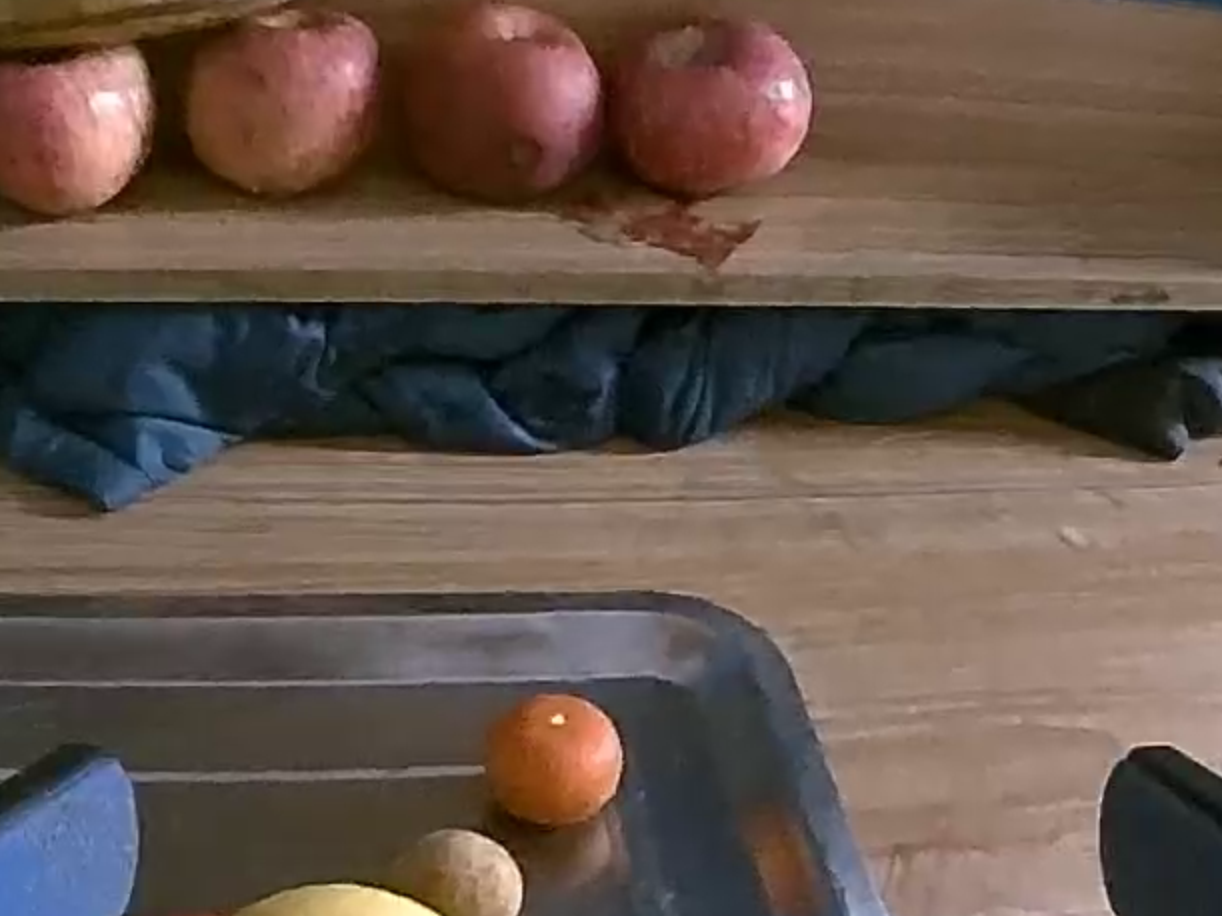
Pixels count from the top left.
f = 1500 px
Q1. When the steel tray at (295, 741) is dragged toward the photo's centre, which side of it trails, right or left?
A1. left

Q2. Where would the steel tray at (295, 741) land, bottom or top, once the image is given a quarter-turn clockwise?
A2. top

